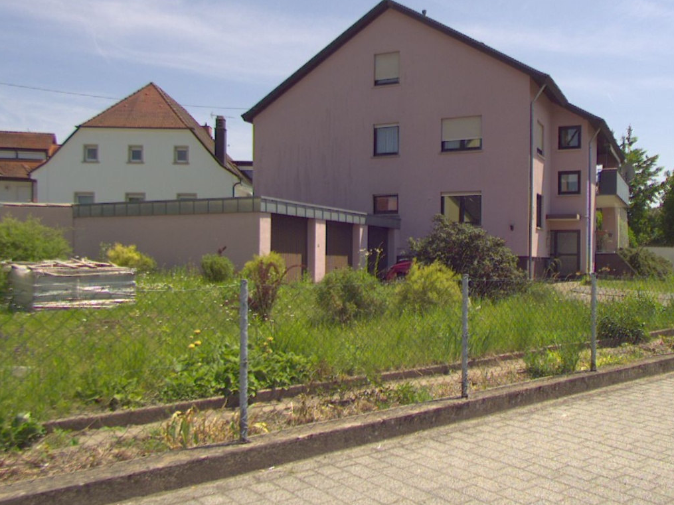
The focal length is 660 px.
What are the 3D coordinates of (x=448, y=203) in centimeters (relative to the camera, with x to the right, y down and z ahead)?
(450, -189, 2623)

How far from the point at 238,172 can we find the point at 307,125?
28403 mm

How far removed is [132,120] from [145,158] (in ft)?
8.96

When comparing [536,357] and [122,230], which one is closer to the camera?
[536,357]

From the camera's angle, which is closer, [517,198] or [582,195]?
[517,198]

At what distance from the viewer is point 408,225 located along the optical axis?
87.4 ft

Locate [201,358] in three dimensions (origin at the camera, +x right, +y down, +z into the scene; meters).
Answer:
(-1.34, 1.01, 6.64)

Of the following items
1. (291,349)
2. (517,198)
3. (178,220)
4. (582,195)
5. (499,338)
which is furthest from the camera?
(582,195)

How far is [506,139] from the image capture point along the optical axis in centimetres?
2467

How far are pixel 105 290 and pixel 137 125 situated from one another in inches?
1495

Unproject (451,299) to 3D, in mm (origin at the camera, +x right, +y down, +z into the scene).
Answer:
(1802, 702, 10155)

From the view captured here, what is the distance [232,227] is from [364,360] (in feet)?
39.7

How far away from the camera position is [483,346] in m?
8.09

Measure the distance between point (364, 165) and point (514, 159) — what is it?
6.34m

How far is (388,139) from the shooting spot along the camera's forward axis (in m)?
27.6

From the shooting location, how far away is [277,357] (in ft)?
21.4

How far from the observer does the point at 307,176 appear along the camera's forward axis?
28950 mm

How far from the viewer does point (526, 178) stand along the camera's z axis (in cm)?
2432

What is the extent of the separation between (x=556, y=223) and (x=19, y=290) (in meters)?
22.8

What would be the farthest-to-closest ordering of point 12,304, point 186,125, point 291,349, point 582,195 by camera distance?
point 186,125 > point 582,195 > point 12,304 > point 291,349

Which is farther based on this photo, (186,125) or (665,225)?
(665,225)

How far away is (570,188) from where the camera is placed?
91.3 ft

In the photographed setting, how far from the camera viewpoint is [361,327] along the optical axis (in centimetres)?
832
